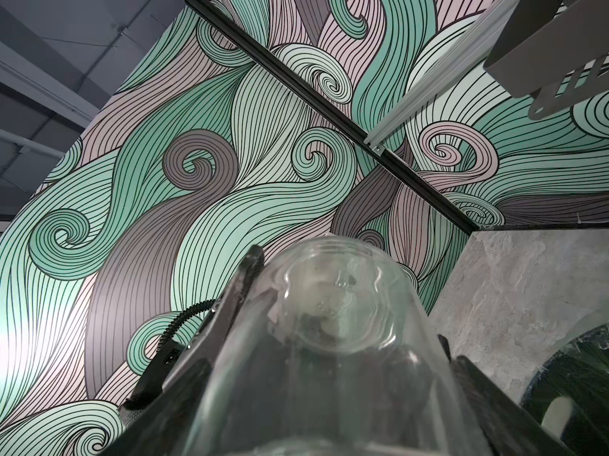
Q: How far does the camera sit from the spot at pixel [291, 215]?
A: around 68.0 centimetres
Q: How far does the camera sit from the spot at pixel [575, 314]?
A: around 36.8 centimetres
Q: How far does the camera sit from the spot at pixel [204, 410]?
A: around 8.0 centimetres
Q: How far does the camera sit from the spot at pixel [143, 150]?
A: around 64.5 centimetres
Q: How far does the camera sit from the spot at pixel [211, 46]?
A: around 65.9 centimetres
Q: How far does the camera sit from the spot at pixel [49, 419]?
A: around 62.1 centimetres
